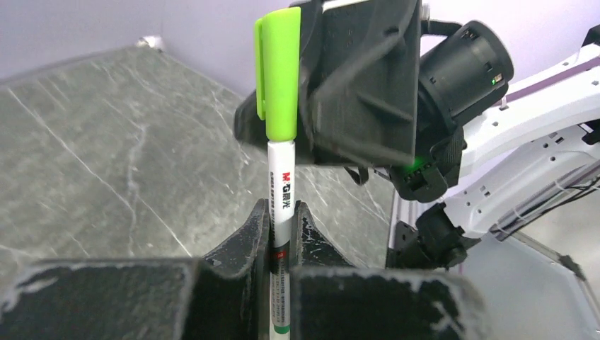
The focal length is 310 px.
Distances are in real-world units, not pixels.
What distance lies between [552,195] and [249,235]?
2.627ft

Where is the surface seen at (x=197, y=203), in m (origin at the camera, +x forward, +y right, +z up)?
(0.487, -0.163, -0.050)

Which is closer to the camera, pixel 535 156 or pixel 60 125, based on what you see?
pixel 535 156

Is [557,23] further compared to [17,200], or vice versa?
[557,23]

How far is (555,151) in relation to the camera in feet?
1.204

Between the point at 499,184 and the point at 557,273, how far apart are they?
566 millimetres

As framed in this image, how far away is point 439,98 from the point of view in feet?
0.763

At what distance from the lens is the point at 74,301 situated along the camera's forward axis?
0.103ft

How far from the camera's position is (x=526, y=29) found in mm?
549

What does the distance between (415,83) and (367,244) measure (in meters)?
0.459

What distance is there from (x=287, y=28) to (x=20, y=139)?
1.773ft

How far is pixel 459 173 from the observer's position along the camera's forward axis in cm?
30.1

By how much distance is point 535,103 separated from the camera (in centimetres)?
28.5

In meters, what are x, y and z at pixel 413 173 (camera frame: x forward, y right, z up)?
(0.281, 0.105, -0.002)

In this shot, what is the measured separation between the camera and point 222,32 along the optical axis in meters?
0.743

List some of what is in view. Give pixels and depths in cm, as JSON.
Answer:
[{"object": "pen", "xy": [281, 176], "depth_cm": 10.8}, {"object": "green cap", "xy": [278, 71], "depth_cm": 9.2}]

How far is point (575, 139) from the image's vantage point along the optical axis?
1.156 ft

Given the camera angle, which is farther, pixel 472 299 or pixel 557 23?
pixel 557 23
